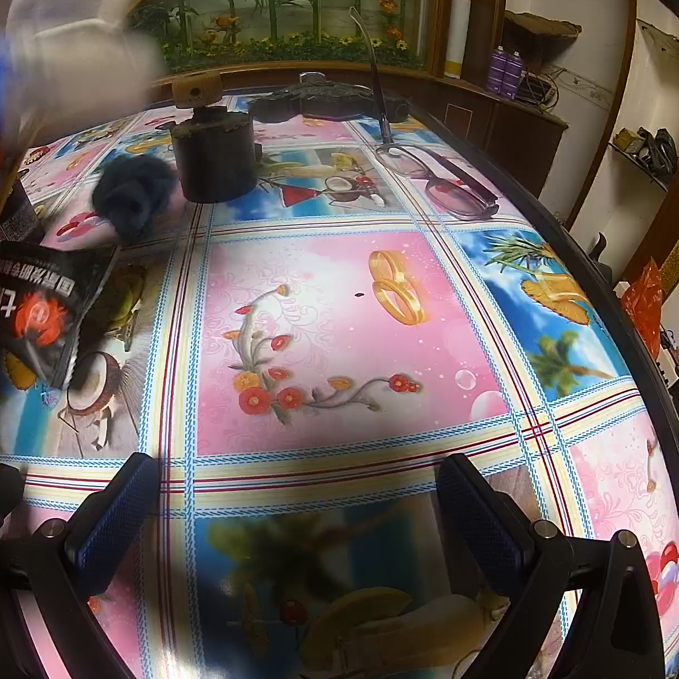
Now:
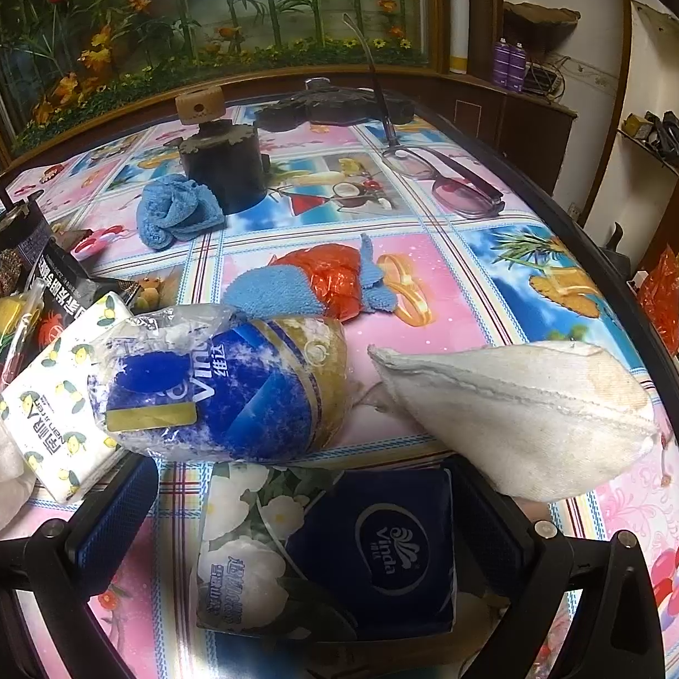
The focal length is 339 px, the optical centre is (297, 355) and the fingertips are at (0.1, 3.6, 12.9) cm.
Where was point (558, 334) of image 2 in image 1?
[549, 339]
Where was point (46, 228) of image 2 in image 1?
[28, 209]
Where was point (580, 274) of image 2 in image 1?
[570, 281]
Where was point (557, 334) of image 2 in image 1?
[548, 339]
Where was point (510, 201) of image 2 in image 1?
[503, 205]
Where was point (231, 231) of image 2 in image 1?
[220, 220]
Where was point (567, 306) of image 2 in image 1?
[558, 312]
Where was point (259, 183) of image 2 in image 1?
[249, 172]
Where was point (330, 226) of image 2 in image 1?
[322, 220]
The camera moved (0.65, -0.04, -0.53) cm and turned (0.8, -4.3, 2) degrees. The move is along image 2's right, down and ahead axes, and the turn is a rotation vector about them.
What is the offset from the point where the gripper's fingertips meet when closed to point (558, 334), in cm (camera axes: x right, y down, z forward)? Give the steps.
Match in image 1: (549, 339)
Lens distortion: too large to triangulate
Estimated depth: about 13.5 cm
Right of the camera: about 13.3 cm
Down from the camera: about -1.1 cm
Offset = (right, down, depth) - fingertips = (13.3, -1.1, 13.5) - (0.1, 3.6, 12.9) = (13.2, -4.7, 0.6) cm
Between the fingers? no
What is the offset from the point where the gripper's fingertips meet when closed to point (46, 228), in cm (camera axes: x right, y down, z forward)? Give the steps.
Match in image 1: (28, 209)
Lens distortion: too large to triangulate
Estimated depth: about 20.7 cm
Right of the camera: about -20.7 cm
Down from the camera: about -10.5 cm
Offset = (right, down, depth) - fingertips = (-20.7, -10.5, 20.7) - (0.1, 3.6, 12.9) = (-20.8, -14.1, 7.8) cm
Between the fingers? no
